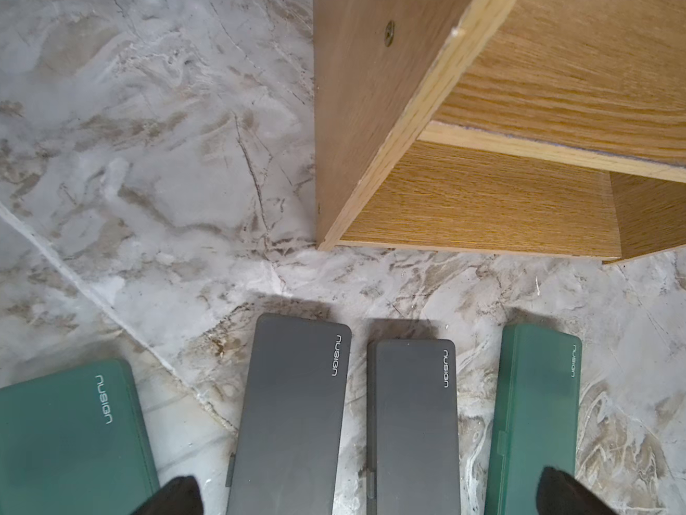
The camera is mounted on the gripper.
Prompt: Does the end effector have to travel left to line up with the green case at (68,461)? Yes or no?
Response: yes

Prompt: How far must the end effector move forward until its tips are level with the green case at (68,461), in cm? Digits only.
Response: 7.4

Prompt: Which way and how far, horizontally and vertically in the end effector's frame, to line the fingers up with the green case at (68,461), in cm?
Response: 17.0 to the left, then 8.0 down

